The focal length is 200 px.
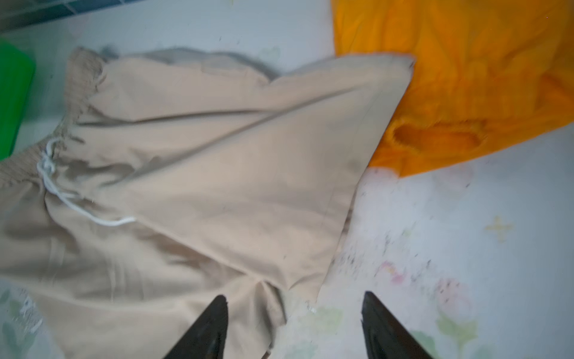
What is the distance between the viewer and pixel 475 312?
0.212m

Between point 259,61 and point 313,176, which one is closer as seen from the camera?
point 313,176

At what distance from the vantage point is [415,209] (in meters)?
0.238

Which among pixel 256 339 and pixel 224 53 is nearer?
pixel 256 339

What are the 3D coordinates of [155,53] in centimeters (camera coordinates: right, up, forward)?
(-23.8, 21.7, 35.3)

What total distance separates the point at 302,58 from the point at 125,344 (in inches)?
18.03

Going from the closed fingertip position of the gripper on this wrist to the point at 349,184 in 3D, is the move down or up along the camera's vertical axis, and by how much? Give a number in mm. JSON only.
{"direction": "up", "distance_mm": 52}

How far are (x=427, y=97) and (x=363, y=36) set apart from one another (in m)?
0.098

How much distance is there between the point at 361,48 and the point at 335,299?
10.88 inches

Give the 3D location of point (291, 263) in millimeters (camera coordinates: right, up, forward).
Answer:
(0, -89, 249)

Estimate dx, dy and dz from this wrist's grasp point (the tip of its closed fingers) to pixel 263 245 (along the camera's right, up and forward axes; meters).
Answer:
(-0.034, -0.019, 0.159)

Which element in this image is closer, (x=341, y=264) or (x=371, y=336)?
(x=371, y=336)

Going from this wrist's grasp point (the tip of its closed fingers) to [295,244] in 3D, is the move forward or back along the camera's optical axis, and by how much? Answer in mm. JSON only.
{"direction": "forward", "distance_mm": 154}

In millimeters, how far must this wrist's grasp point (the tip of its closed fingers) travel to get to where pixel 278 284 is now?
169

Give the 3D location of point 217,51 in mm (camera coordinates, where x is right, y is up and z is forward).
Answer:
(-122, 208, 333)

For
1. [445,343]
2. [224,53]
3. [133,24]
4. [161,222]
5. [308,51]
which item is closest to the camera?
[445,343]

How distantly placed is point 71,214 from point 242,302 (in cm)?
32.6

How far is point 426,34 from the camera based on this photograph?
0.205m

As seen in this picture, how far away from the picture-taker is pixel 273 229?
0.826 ft

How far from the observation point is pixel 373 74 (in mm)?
223

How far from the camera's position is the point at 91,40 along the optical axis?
15.81 inches

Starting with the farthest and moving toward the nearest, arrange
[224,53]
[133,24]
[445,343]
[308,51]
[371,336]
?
[133,24]
[224,53]
[308,51]
[445,343]
[371,336]

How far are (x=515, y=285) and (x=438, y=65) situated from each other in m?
0.227

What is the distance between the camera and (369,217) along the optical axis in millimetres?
246

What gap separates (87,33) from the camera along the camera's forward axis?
1.336 ft

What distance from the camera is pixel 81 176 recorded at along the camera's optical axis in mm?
321

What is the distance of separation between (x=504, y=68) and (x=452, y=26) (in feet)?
0.218
